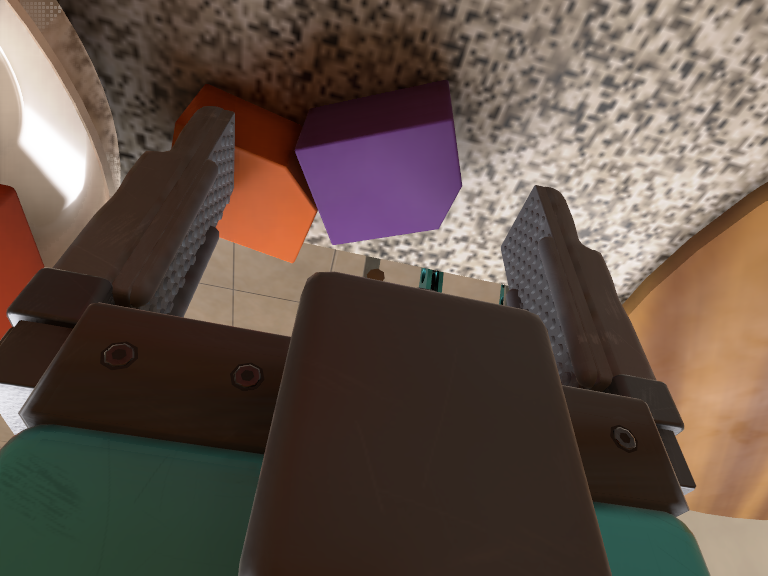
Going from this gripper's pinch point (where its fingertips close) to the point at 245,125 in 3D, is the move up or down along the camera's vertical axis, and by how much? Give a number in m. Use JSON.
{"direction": "up", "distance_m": 0.020}

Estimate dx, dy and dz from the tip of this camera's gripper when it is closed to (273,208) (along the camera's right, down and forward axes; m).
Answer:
(-0.038, 0.006, 0.008)

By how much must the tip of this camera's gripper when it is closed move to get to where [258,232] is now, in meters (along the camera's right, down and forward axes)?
(-0.045, 0.013, 0.016)

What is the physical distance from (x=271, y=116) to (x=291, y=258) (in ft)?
0.169

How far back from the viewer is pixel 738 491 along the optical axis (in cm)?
33.8

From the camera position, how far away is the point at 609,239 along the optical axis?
0.203 m

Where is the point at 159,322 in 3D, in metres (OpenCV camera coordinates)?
(-0.034, 0.005, 0.071)

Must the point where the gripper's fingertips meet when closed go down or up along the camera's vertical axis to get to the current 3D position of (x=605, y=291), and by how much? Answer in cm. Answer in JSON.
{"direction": "down", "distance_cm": 3.5}

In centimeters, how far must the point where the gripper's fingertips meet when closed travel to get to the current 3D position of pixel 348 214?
1.6

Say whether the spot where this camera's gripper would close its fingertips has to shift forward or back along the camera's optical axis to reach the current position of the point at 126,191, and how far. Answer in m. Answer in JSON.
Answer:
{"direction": "back", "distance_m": 0.051}

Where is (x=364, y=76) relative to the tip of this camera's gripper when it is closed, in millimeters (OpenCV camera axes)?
(-6, -38, 4)

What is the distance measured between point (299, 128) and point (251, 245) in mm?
46

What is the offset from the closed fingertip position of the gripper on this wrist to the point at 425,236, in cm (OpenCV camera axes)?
(1.9, 1.1, 5.2)

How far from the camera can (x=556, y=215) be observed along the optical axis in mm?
140

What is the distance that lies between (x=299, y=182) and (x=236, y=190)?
0.022 metres

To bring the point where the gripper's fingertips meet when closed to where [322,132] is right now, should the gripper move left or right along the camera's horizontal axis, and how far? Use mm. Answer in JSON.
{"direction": "left", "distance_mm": 19}

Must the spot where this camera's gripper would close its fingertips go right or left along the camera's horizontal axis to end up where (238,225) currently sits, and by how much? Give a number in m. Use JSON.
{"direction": "left", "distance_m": 0.052}

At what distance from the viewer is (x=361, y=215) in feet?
0.535

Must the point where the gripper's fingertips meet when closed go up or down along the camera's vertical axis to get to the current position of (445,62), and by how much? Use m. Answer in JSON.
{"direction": "up", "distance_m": 0.041}

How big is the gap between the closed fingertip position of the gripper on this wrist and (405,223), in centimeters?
1.7
